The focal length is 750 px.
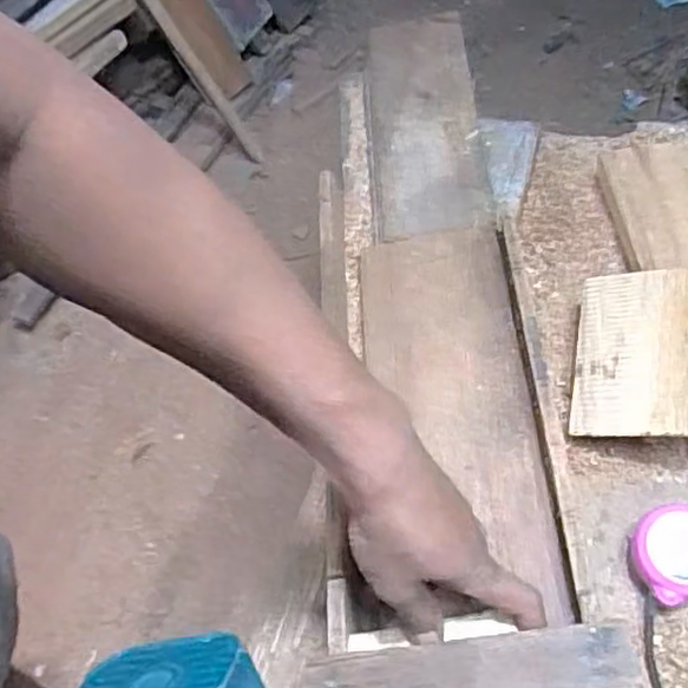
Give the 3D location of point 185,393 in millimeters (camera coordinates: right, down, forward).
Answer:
(-285, 89, 1455)

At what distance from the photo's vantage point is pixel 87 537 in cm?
132.8

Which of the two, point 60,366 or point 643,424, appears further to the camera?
point 60,366

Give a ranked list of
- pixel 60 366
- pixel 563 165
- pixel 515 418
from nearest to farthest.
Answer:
1. pixel 515 418
2. pixel 563 165
3. pixel 60 366

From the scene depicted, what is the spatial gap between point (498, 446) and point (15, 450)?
117.0 cm

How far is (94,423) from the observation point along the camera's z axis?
147.1 cm

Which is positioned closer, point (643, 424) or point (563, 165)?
point (643, 424)

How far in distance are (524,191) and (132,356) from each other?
3.225ft

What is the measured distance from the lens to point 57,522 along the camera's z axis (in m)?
1.36

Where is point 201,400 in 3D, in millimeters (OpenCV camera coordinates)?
(-255, 102, 1442)

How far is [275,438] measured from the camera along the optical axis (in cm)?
138.4

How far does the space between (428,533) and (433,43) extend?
1.958 feet

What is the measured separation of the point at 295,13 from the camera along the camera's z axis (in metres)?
1.97

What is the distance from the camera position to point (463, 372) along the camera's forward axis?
58.3 cm

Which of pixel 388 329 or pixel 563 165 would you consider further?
pixel 563 165

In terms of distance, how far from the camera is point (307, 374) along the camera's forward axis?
0.37m

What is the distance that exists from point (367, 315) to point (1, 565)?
0.44m

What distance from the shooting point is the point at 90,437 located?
145.7 cm

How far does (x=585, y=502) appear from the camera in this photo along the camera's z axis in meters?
0.58

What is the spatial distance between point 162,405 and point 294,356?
1137 mm

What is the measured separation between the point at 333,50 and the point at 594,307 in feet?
4.85

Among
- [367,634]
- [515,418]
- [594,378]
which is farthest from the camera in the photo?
[594,378]

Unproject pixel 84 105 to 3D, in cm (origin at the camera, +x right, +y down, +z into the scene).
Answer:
(-10.6, -9.9, 32.6)
